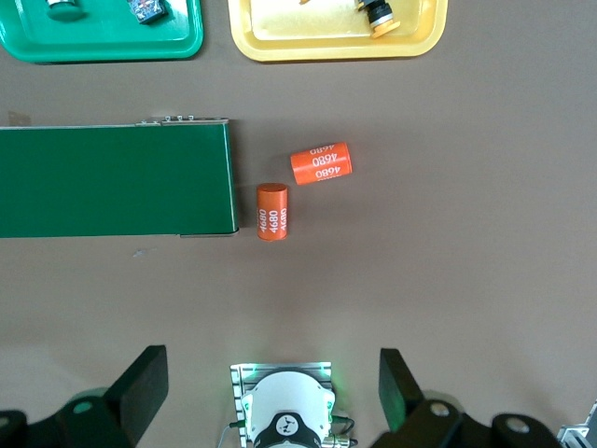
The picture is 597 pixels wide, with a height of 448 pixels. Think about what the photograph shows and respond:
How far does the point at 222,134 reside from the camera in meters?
0.46

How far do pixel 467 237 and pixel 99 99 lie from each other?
23.68 inches

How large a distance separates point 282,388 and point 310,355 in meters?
0.08

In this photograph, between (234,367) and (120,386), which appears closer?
(120,386)

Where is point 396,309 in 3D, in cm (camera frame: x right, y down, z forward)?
(17.5, 15.3, 65.9)

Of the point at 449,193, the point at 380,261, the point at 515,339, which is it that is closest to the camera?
the point at 449,193

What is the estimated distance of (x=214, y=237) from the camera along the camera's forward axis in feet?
1.94

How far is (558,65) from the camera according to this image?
491 mm

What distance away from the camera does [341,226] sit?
0.59 metres

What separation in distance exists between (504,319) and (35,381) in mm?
927

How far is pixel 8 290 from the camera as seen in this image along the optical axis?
0.63 m

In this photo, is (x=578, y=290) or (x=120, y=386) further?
(x=578, y=290)

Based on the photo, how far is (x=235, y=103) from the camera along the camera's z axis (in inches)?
19.87

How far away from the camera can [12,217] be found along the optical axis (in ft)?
1.61

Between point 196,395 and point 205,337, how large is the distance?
15.8 cm

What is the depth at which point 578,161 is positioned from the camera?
54.7cm

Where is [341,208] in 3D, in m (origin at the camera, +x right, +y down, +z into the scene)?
(0.065, -0.027, 0.575)
